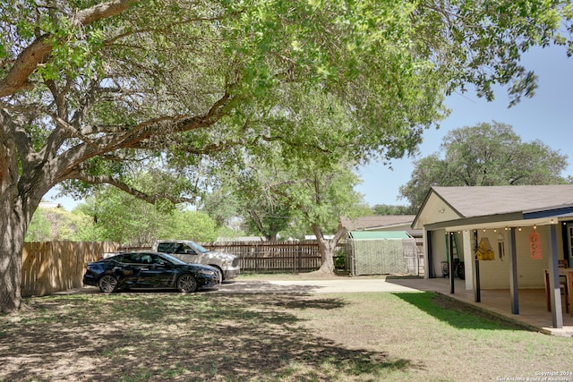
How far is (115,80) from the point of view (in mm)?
10703

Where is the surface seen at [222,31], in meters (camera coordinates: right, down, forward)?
(-1.15, -2.87, 7.78)

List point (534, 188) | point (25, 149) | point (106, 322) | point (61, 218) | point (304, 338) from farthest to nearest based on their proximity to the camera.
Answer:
point (61, 218), point (534, 188), point (25, 149), point (106, 322), point (304, 338)

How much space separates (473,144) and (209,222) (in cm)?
2551

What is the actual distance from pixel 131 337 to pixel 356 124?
22.8 feet

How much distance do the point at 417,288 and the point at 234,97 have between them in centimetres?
1035

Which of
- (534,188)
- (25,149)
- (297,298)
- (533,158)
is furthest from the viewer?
(533,158)

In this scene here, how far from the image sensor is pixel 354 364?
5969 millimetres

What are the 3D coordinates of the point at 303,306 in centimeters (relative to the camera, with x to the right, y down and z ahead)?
(45, 312, 1170)

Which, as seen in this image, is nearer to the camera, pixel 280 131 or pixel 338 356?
pixel 338 356

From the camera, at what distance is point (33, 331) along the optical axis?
8258 millimetres

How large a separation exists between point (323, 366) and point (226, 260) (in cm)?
1210

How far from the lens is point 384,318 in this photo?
31.3ft

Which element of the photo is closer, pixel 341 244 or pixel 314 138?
pixel 314 138

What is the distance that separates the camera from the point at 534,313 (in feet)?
31.4

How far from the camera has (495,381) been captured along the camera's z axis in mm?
5176

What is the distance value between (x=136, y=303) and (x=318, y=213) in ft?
35.7

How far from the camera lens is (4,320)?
925 centimetres

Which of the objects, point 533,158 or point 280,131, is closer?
point 280,131

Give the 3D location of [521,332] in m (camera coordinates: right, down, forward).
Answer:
(4.29, 2.58, 7.91)

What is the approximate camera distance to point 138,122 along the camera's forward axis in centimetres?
1192

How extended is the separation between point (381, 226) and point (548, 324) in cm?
2168

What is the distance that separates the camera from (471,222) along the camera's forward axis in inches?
413
